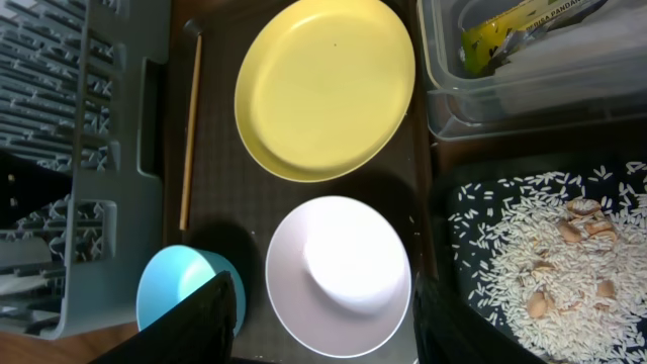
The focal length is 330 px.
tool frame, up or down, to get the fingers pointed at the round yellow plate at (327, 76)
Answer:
up
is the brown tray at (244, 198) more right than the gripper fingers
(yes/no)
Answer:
No.
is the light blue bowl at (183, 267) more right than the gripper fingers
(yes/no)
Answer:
No.
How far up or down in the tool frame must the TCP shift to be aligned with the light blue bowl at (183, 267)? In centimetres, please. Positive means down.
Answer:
16.2
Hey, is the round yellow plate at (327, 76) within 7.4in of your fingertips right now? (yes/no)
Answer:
No.
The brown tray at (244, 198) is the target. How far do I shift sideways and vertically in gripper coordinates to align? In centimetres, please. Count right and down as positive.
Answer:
(-8.3, 9.2)
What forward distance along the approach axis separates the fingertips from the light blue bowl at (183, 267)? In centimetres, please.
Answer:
21.1
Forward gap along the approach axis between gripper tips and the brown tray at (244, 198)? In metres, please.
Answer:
0.239
